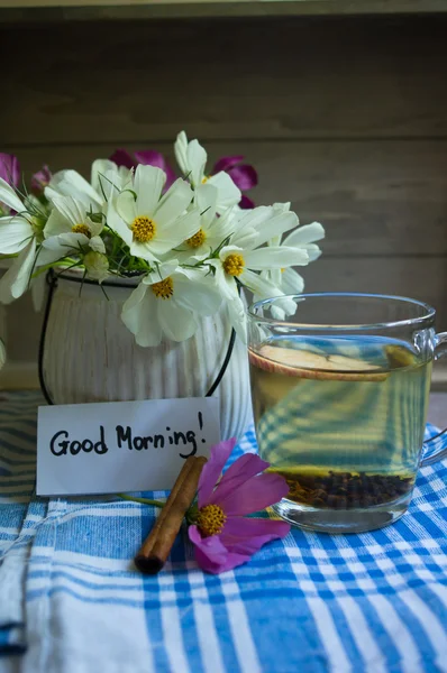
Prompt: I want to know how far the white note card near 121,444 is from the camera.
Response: 50.3 cm

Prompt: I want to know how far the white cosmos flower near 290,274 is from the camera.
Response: 55.1 cm

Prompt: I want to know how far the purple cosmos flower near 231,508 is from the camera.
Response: 46.2 cm

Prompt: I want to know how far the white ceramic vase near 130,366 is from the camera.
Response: 50.3 cm

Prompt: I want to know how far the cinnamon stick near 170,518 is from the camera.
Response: 45.4 cm

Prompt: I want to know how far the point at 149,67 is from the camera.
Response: 68.6 cm

